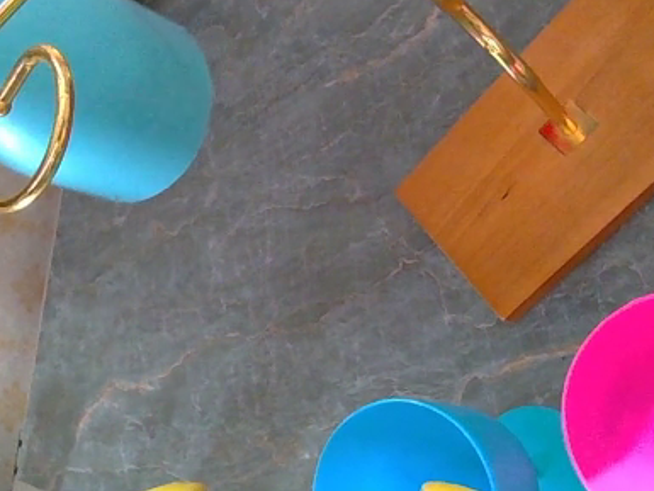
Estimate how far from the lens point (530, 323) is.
410 millimeters

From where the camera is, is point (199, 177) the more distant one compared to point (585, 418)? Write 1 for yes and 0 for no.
1

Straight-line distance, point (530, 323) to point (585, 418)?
170 millimeters

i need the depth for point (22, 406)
779 millimeters

